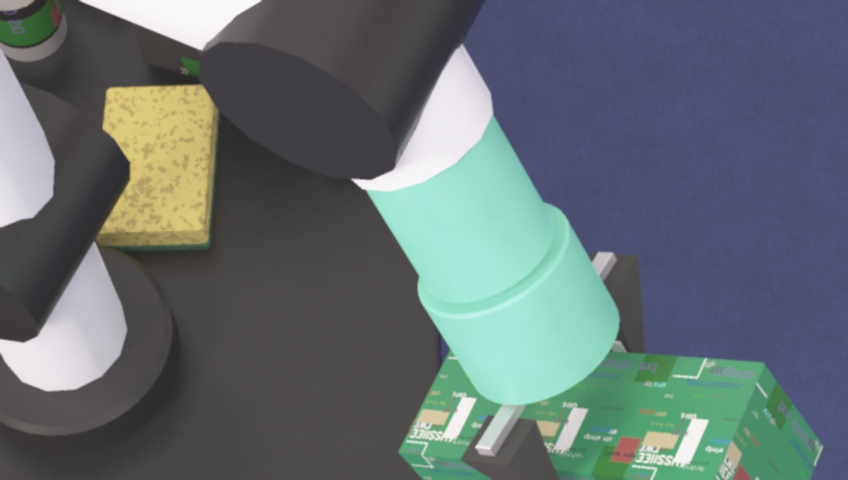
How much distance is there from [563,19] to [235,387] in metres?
1.019

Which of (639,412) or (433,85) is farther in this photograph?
(639,412)

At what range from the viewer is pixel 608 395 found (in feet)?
4.102

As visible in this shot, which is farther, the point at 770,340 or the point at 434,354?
the point at 770,340

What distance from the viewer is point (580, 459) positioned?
4.043 feet

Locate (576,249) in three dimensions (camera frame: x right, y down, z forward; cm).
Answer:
(7.2, 0.4, 119.4)

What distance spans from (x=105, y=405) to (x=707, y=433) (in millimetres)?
421

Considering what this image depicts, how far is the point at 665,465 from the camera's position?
1.201 metres

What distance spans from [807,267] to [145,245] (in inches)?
35.39

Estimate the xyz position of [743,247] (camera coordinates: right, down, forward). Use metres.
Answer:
(0.292, 0.007, 2.307)

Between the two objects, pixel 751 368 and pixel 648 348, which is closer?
pixel 751 368

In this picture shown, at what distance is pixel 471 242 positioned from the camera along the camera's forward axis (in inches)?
45.50

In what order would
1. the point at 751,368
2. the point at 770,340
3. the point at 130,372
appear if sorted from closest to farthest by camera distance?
the point at 751,368 < the point at 130,372 < the point at 770,340

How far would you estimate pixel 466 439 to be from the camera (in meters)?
1.283

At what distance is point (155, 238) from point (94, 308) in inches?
4.89

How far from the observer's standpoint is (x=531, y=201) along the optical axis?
1173 millimetres

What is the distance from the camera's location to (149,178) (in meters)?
1.557

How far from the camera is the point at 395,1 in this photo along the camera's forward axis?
107.6 cm

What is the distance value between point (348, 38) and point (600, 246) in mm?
1275

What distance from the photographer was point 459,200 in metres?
1.142

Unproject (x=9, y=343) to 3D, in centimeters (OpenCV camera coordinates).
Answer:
(-23.6, 5.9, 143.8)

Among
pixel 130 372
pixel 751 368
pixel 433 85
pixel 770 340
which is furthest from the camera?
pixel 770 340

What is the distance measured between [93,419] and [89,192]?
0.571 feet
